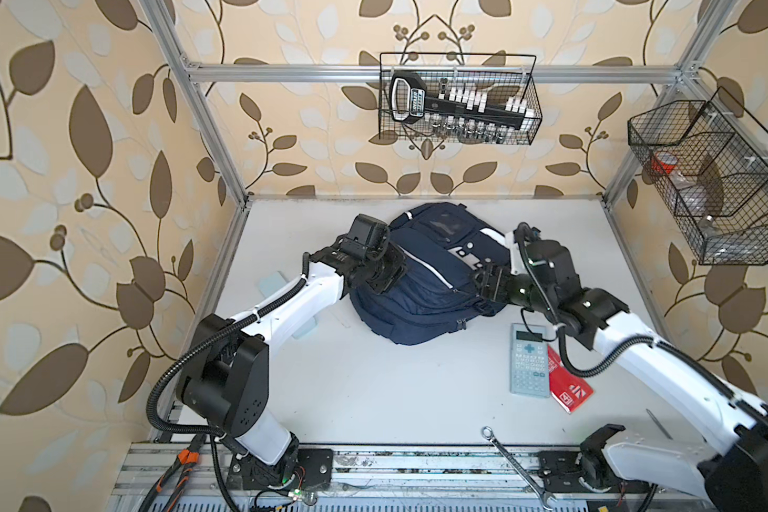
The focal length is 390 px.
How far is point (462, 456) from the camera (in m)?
0.78
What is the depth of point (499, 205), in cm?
122.4
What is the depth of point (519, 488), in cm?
73.8
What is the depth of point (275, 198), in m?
1.24
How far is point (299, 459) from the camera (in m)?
0.75
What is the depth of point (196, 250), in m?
1.02
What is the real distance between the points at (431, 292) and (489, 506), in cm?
41.1
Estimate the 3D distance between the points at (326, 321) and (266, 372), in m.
0.49
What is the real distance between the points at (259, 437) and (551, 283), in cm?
49.6
